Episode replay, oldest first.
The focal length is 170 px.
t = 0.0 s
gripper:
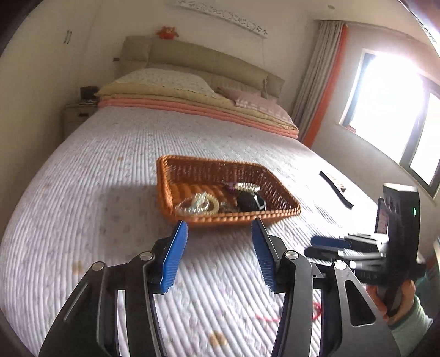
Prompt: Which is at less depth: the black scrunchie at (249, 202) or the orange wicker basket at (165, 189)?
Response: The orange wicker basket

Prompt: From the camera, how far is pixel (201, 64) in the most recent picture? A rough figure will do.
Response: 139cm

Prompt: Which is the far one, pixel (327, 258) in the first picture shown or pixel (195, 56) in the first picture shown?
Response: Pixel (195, 56) in the first picture shown

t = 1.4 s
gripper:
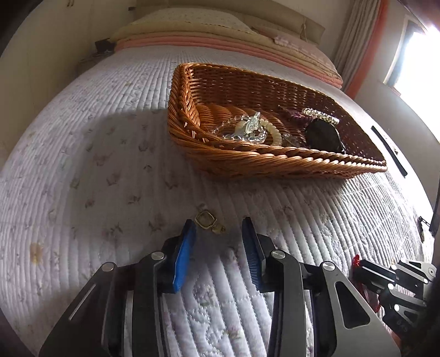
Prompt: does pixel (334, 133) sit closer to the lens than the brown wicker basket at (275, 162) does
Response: No

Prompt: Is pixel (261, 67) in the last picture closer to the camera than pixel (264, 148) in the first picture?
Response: Yes

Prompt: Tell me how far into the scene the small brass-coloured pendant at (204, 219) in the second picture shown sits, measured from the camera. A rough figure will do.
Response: 13cm

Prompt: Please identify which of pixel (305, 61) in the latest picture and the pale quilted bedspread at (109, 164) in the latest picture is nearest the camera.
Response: The pale quilted bedspread at (109, 164) in the latest picture

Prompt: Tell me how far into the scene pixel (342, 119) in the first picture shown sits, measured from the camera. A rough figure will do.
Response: 161cm

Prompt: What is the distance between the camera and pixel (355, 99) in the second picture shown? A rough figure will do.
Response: 137cm

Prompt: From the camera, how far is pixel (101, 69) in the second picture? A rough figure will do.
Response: 33cm

